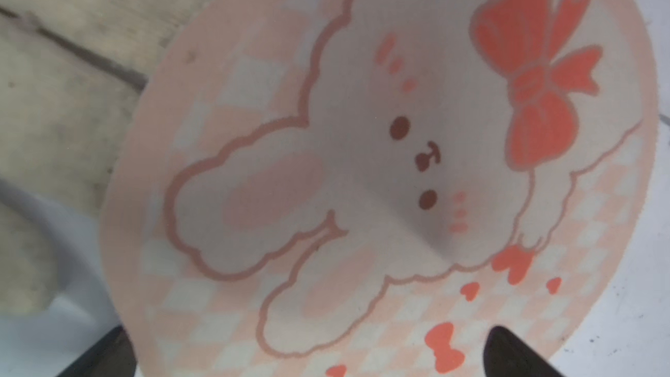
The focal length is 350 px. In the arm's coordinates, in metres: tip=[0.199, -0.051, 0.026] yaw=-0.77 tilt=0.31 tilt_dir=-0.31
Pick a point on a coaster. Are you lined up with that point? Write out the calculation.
Coaster: at (382, 176)
Where the gripper would land: (308, 322)
Gap right in the picture ≈ 0.020 m
Gap up in the picture ≈ 0.041 m
Picture right, in the arm's axes = (cos(yaw), sin(yaw)) = (cos(-0.77), sin(-0.77)) = (0.718, -0.696)
Picture up, in the arm's axes = (-sin(yaw), cos(yaw)) = (0.696, 0.718)
Move = gap right * picture right + gap up * picture up = 0.020 * (0.718, -0.696) + 0.041 * (0.696, 0.718) = (0.043, 0.016) m
Target = tip + move = (0.199, -0.051) + (0.043, 0.016) = (0.242, -0.035) m
Length of the move = sqrt(0.043^2 + 0.016^2) = 0.046 m
Lined up (within 0.02 m)? 0.046 >= 0.02, so no
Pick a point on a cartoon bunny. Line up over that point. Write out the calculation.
Cartoon bunny: at (423, 161)
Where the gripper would land: (308, 322)
Gap right in the picture ≈ 0.032 m
Gap up in the picture ≈ 0.045 m
Picture right, in the arm's axes = (cos(yaw), sin(yaw)) = (cos(-0.77), sin(-0.77)) = (0.718, -0.696)
Picture up, in the arm's axes = (-sin(yaw), cos(yaw)) = (0.696, 0.718)
Move = gap right * picture right + gap up * picture up = 0.032 * (0.718, -0.696) + 0.045 * (0.696, 0.718) = (0.054, 0.010) m
Target = tip + move = (0.199, -0.051) + (0.054, 0.010) = (0.253, -0.041) m
Length of the move = sqrt(0.054^2 + 0.010^2) = 0.055 m
Already lined up (within 0.02 m)? 0.055 >= 0.02, so no
